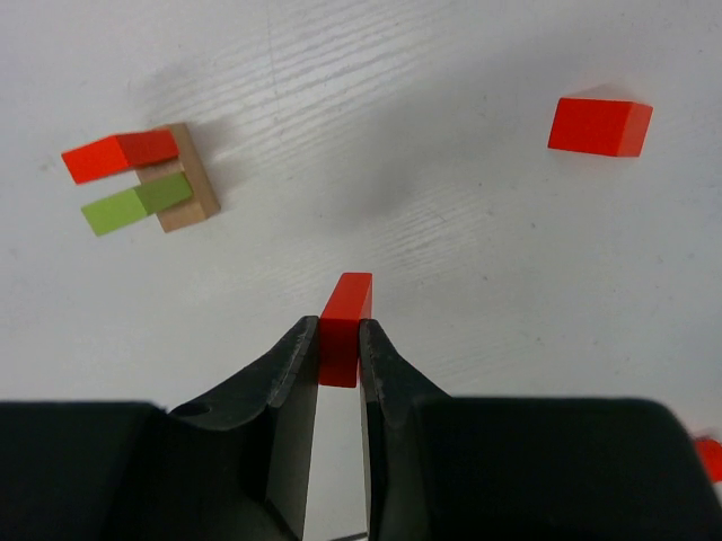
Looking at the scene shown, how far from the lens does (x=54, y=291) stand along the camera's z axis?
0.272 meters

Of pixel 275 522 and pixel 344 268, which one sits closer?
pixel 275 522

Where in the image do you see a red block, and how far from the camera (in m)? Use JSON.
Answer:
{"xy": [348, 294], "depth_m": 0.165}

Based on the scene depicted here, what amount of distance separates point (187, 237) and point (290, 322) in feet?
0.259

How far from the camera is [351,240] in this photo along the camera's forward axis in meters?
0.252

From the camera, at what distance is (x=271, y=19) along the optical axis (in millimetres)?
212

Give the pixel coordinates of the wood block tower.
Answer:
(147, 180)

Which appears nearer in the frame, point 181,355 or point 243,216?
point 243,216

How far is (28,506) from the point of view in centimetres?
2.9

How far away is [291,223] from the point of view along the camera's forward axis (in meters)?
0.249

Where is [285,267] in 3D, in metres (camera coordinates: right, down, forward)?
(-0.041, -0.006, 0.259)

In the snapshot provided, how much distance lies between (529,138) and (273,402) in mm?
205

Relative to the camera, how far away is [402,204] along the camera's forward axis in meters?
0.243

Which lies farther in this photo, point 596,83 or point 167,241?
point 167,241

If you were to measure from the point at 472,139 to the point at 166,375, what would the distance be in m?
0.240

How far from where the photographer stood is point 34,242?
0.260 metres

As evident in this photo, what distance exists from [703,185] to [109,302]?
0.347 metres

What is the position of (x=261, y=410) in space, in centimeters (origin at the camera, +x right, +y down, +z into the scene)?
(-1.5, 2.2, 7.1)

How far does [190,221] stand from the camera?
227mm
